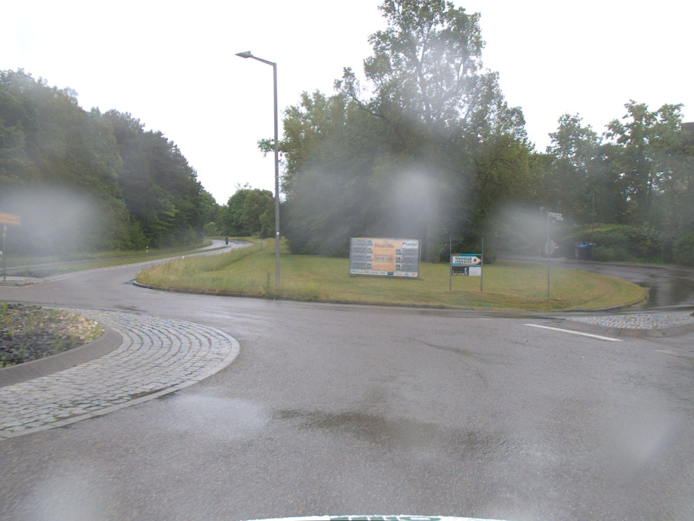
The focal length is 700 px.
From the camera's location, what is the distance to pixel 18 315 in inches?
527

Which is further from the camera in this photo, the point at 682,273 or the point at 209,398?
the point at 682,273

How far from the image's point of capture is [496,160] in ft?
184

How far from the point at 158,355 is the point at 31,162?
237 ft

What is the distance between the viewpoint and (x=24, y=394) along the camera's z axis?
24.8 feet

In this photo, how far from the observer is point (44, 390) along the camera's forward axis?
7.70 m

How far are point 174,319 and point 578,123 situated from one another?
226ft

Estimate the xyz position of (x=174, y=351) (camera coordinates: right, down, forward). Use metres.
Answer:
(-2.71, 1.36, 11.00)

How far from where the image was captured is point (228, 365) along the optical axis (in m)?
9.59

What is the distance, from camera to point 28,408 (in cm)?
680

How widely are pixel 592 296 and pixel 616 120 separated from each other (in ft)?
176

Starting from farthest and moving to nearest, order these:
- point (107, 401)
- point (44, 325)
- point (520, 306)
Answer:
point (520, 306) → point (44, 325) → point (107, 401)

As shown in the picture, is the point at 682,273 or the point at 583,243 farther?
the point at 583,243

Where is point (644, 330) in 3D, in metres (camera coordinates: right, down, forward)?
(6.30, 1.41, 14.83)

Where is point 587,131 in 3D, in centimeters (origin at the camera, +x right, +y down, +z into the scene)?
(2615, -1338, 7601)

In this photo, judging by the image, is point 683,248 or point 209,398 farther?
point 683,248

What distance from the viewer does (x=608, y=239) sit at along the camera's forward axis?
2596 inches

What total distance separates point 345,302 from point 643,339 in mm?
11620

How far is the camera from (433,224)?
189ft

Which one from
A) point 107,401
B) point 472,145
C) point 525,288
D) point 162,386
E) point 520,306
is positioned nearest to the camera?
point 107,401

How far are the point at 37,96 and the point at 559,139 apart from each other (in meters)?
58.0

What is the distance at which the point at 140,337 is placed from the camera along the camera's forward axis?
509 inches

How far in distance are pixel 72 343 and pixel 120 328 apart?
12.7ft
